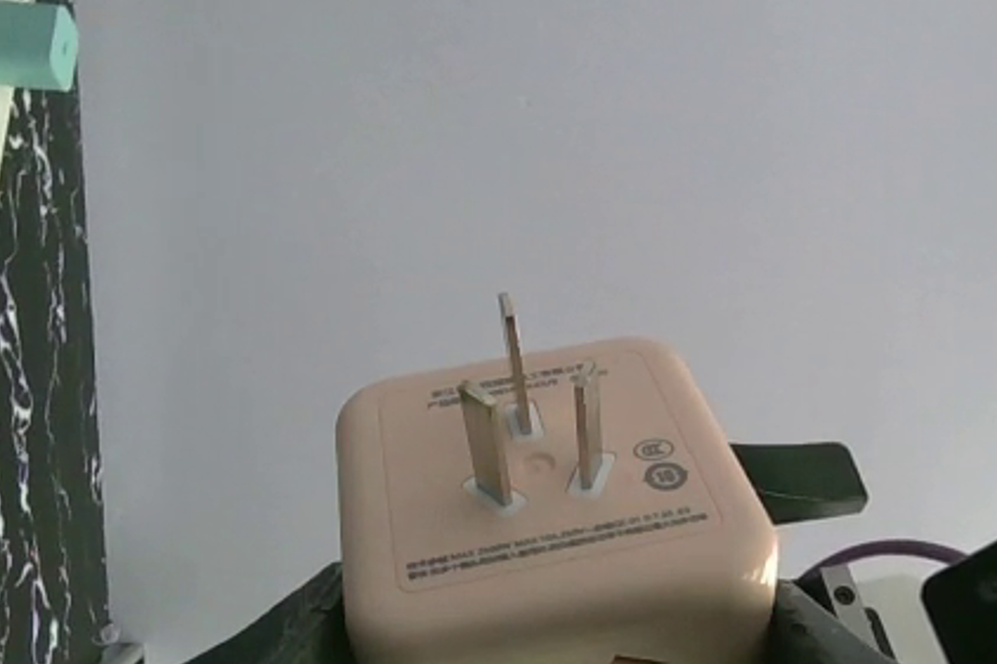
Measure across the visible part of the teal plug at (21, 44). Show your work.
Physical size ≈ 4.3 cm
Edge pixels: (18, 85), (26, 3)
Size in pixels = √((26 - 18)² + (85 - 3)²) = 82 px
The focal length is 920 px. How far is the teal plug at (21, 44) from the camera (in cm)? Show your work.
Distance from the camera = focal length · physical size / size in pixels = 920 · 4.3 / 82 = 48.2 cm
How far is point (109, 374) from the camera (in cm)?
73.7
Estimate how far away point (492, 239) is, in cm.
77.1
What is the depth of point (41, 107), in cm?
61.8
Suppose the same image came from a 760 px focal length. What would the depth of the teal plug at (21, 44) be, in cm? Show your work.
Distance from the camera = focal length · physical size / size in pixels = 760 · 4.3 / 82 = 39.9 cm
